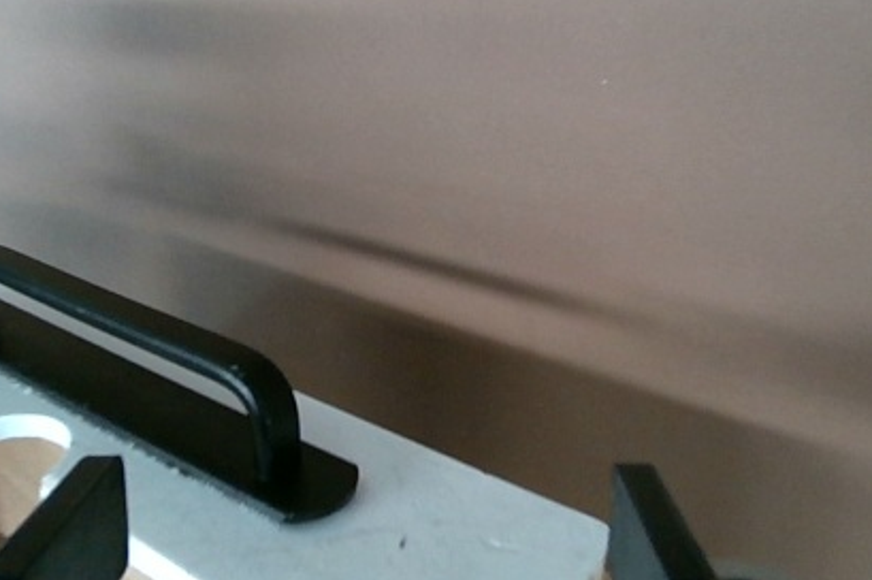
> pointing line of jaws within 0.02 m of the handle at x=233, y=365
no
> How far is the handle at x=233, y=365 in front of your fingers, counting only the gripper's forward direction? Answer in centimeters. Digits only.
5.8
